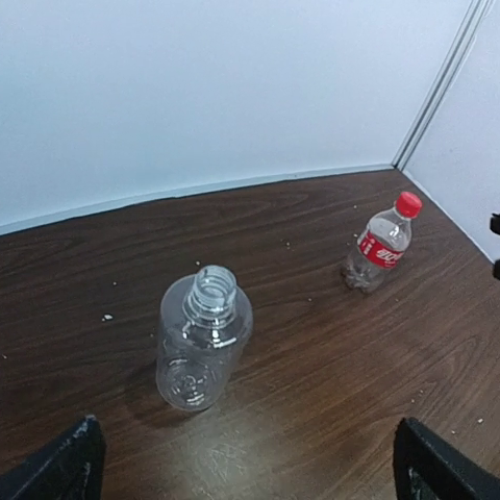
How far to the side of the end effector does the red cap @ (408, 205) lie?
right 0.19 meters
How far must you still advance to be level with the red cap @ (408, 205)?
~0.31 meters
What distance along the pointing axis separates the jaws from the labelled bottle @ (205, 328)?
~0.12 meters
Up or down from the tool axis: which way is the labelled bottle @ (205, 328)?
down
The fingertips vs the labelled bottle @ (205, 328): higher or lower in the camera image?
lower
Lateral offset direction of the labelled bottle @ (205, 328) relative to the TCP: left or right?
left
